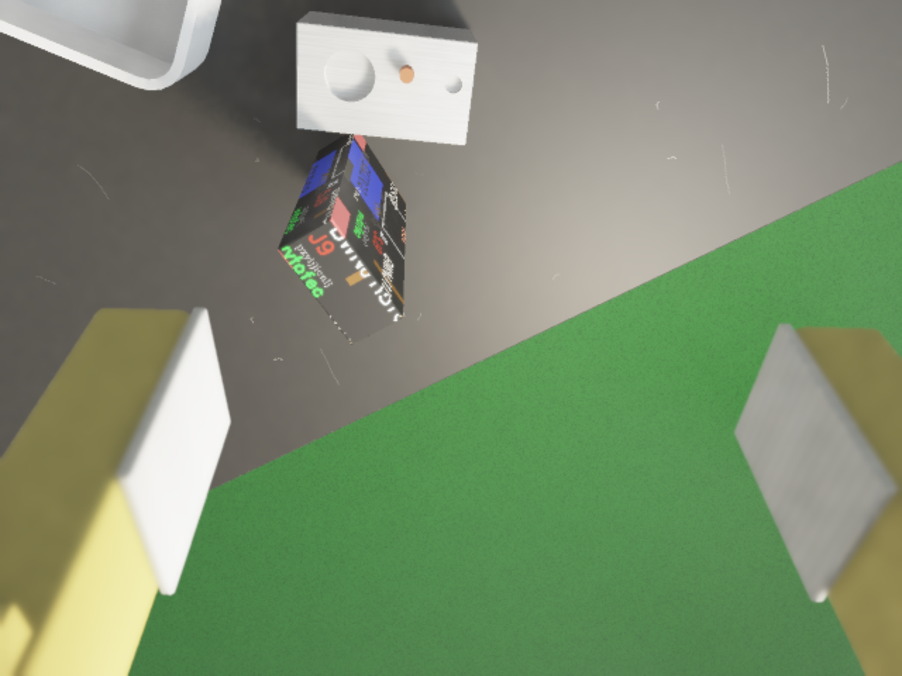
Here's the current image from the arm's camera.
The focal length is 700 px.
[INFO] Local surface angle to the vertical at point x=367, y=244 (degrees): 0
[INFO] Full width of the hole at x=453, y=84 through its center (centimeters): 0.9
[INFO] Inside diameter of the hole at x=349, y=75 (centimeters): 2.6
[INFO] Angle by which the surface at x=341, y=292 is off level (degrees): 0
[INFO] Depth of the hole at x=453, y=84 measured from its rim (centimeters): 0.4
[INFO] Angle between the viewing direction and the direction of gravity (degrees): 31
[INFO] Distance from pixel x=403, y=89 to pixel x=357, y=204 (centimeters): 7.3
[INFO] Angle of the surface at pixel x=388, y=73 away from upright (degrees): 90
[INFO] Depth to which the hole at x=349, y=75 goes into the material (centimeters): 0.7
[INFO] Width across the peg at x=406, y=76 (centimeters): 0.7
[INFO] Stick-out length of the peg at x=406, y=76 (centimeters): 1.0
